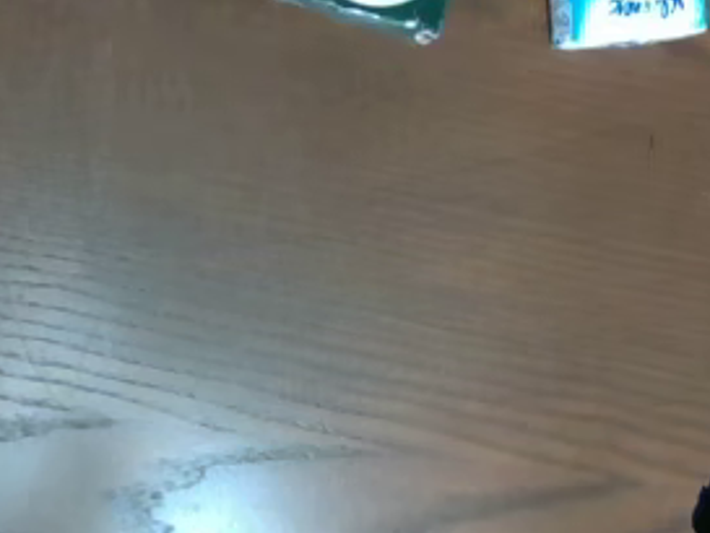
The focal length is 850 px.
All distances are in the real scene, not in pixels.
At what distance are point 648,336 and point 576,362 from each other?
0.034 metres

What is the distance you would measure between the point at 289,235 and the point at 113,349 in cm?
8.2

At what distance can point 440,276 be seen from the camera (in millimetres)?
346

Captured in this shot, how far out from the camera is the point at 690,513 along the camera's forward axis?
39.2 cm

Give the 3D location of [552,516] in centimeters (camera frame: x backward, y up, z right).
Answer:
(-37.8, -10.6, 8.4)

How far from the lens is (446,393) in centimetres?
35.6

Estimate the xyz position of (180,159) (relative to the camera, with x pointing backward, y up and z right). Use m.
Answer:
(-0.315, 0.041, -0.067)

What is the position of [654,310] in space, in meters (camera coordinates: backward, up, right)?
(-0.368, -0.018, 0.124)

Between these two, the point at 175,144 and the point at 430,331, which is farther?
the point at 430,331

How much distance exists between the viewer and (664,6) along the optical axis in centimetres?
30.9

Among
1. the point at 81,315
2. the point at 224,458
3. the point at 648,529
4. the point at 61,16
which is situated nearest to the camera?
the point at 61,16

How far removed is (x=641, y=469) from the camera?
0.382 meters

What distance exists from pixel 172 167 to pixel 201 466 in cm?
12.1

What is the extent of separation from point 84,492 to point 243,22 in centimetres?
19.4

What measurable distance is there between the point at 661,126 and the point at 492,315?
103 mm

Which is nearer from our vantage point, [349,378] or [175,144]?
[175,144]

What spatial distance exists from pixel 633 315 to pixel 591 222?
0.045 metres

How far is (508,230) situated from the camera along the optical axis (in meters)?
0.347

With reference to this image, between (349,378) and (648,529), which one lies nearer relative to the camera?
(349,378)

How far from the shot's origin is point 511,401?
36.3cm

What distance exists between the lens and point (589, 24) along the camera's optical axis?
1.009ft

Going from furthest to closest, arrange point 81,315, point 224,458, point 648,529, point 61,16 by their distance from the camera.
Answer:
point 648,529 → point 224,458 → point 81,315 → point 61,16

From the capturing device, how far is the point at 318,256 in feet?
1.094
